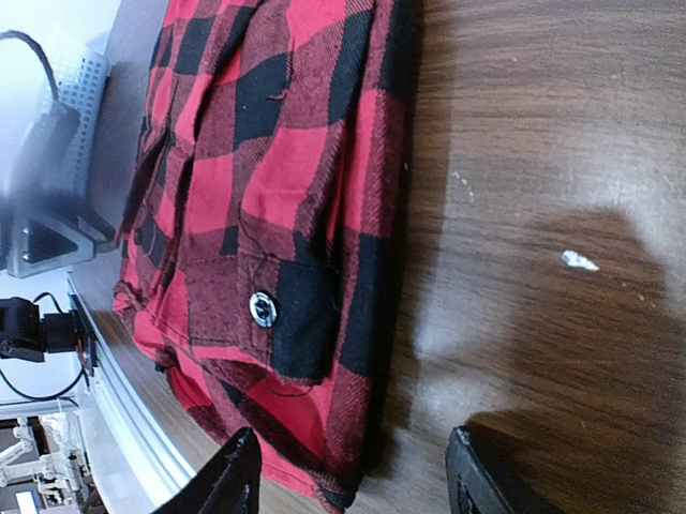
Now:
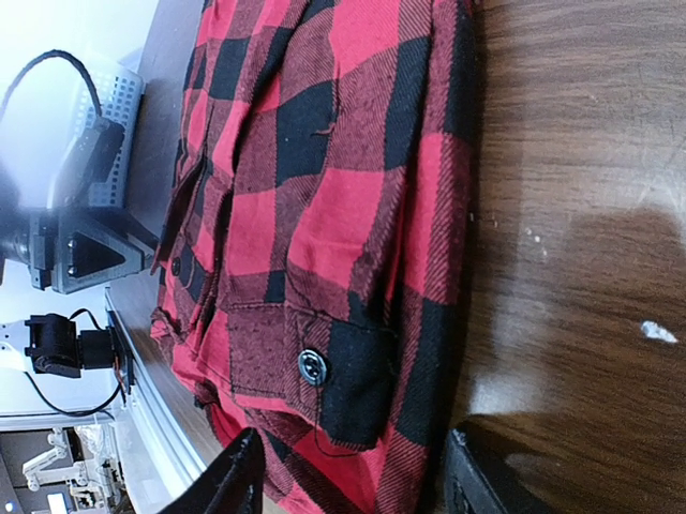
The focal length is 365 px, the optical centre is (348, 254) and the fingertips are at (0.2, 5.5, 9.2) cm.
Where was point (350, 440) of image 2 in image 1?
[298, 375]
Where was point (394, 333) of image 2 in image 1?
[336, 269]
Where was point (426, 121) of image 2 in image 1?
[364, 81]
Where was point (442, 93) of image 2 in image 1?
[378, 56]
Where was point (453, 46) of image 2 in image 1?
[391, 17]
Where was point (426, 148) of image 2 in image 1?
[363, 103]
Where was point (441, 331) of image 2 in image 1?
[376, 262]
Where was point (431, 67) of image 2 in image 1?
[371, 36]
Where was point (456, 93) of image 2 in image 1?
[391, 56]
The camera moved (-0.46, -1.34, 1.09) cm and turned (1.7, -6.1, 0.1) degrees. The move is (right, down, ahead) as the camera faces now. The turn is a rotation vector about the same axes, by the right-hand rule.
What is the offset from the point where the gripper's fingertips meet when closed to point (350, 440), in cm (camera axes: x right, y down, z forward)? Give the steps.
Same point in image 1: (298, 375)
Lens distortion: too large to triangulate
Depth by eye ≈ 9.6 cm
Right of the camera ≈ 0.1 cm
Down from the camera ≈ 5.4 cm
From the fingertips = (right, down, depth) - fingertips = (0.1, 5.4, 9.6) - (0.2, 5.5, 9.2) = (-0.1, -0.1, 0.4) cm
Is that point where the fingertips would close? yes
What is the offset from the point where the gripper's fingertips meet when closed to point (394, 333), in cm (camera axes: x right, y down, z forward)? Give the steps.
Same point in image 1: (336, 269)
Lens distortion: small
Without the rotation = (336, 269) rotated by (-1.7, 6.1, -0.1) degrees = (375, 280)
Shift in y = 280 - 333 = -53 px
Pixels from centre = 280 - 254 = 26 px
Depth = (focal length · move down - pixels from centre · move ahead) / shift = (365 · (-1.34) - 26 · 1.09) / (-53) = (-489.1 - 28.34) / (-53) = -517.44 / (-53) = 9.8 cm
Right of the camera = (x - centre x) · depth / focal length = (394 - 348) · 9.8 / 365 = 1.2 cm
Down from the camera = (y - centre y) · depth / focal length = (333 - 254) · 9.8 / 365 = 2.1 cm
From the fingertips = (right, down, depth) - fingertips = (1.2, 2.1, 9.8) - (0.2, 5.5, 9.2) = (1.0, -3.4, 0.6) cm
Is that point where the fingertips would close? no
